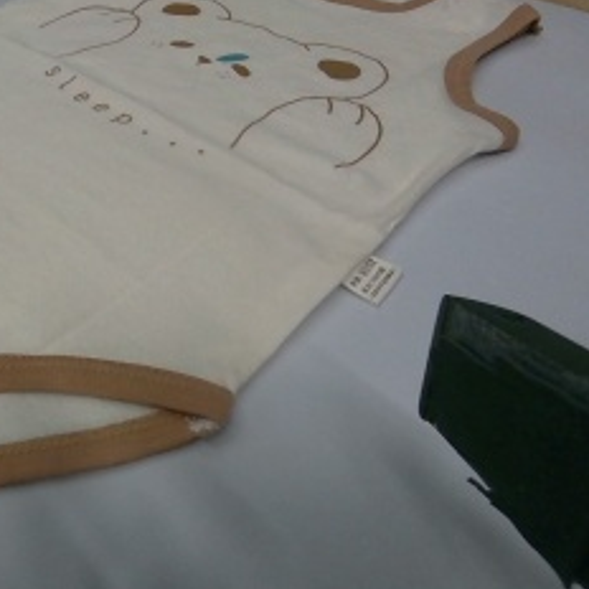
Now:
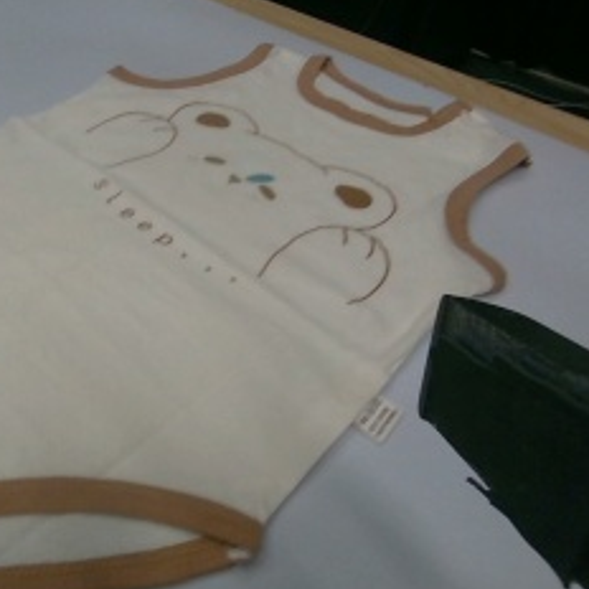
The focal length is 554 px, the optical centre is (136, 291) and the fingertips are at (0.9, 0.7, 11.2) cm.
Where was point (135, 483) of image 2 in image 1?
[78, 358]
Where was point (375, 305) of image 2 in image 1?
[366, 168]
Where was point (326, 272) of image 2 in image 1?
[308, 140]
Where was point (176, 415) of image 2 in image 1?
[130, 285]
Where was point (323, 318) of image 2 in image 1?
[306, 183]
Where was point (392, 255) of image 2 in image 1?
[384, 119]
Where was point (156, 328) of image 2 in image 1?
[110, 202]
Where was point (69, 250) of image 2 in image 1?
[14, 133]
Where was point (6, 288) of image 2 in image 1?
out of view
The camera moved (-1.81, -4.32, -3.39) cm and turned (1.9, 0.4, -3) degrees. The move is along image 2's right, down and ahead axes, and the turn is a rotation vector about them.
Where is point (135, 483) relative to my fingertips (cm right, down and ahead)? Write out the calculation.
Same point in image 1: (78, 358)
Lens distortion: small
Without the rotation = (78, 358) rotated by (-1.9, -0.4, 3) degrees = (70, 374)
Disparity in y = 374 - 483 = -109 px
Pixels from centre = 374 - 291 = 83 px
Depth = (focal length * move down - pixels from centre * move ahead) / disparity = (554 * (-4.32) - 83 * (-3.39)) / (-109) = (-2393.28 - (-281.37)) / (-109) = -2111.91 / (-109) = 19.4 cm
Right of the camera = (x - centre x) * depth / focal length = (135 - 136) * 19.4 / 554 = 0.0 cm
Down from the camera = (y - centre y) * depth / focal length = (483 - 291) * 19.4 / 554 = 6.7 cm
Offset = (right, down, depth) - fingertips = (0.0, 6.7, 19.4) - (0.9, 0.7, 11.2) = (-0.9, 6.0, 8.2) cm
If I closed now, would that point be between the fingertips? no
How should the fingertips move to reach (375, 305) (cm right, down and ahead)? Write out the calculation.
Same point in image 1: (366, 168)
Lens distortion: small
Without the rotation = (366, 168) rotated by (-1.9, -0.4, 3) degrees = (366, 199)
Disparity in y = 199 - 305 = -106 px
Pixels from centre = 199 - 291 = -92 px
Depth = (focal length * move down - pixels from centre * move ahead) / disparity = (554 * (-4.32) - (-92) * (-3.39)) / (-106) = (-2393.28 - 311.88) / (-106) = -2705.16 / (-106) = 25.5 cm
Right of the camera = (x - centre x) * depth / focal length = (375 - 136) * 25.5 / 554 = 11.0 cm
Down from the camera = (y - centre y) * depth / focal length = (305 - 291) * 25.5 / 554 = 0.6 cm
Offset = (right, down, depth) - fingertips = (11.0, 0.6, 25.5) - (0.9, 0.7, 11.2) = (10.1, -0.1, 14.3) cm
If I closed now, would that point be between the fingertips? no
